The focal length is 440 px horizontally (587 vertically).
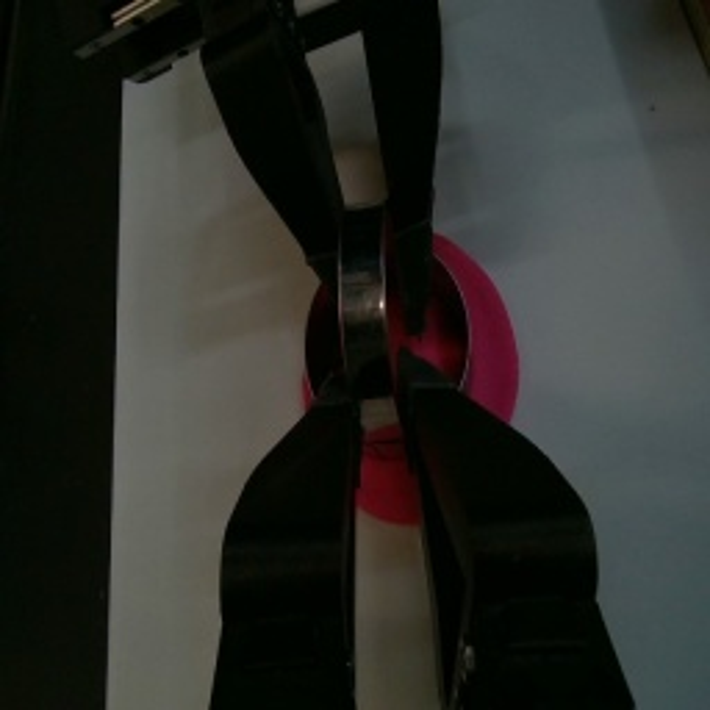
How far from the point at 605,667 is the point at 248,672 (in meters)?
0.053

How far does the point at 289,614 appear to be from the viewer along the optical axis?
70mm

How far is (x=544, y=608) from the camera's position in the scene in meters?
0.070

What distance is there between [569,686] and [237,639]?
0.050 meters

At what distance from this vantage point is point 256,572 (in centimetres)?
7.0

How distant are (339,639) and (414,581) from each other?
0.091 m

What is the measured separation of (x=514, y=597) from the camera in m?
0.070

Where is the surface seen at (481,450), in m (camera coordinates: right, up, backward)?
(0.028, -0.015, -0.093)

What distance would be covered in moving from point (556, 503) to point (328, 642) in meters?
0.042

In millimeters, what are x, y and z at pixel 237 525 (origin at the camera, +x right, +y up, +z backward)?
(-20, -22, -73)

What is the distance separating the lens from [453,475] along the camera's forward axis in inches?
3.40

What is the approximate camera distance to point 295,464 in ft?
0.304

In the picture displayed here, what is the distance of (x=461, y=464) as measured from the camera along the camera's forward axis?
0.089 metres

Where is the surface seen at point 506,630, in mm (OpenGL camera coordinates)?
(24, -33, -68)

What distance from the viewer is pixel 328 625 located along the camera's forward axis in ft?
0.229

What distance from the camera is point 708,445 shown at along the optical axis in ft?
0.465
